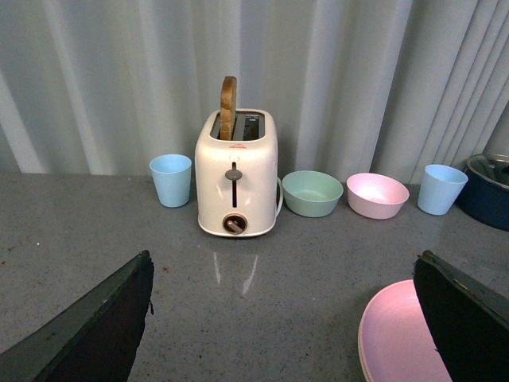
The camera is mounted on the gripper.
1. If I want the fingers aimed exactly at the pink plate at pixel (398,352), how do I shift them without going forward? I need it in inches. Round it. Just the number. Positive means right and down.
[6, 11]
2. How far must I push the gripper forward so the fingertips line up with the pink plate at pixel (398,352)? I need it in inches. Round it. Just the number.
6
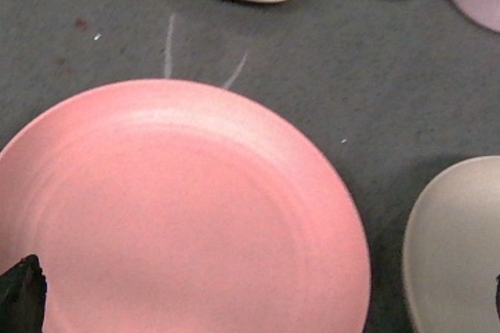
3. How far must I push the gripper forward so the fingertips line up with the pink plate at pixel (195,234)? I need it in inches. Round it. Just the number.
8
